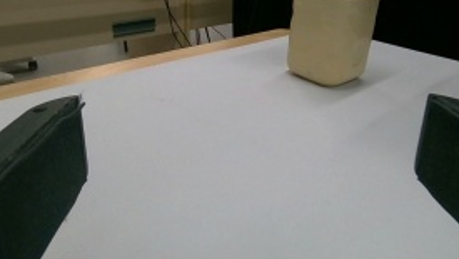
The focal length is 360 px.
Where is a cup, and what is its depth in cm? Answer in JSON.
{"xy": [331, 27], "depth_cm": 40.9}
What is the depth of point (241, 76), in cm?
47.2
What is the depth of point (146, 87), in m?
0.427
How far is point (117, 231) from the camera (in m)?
0.221
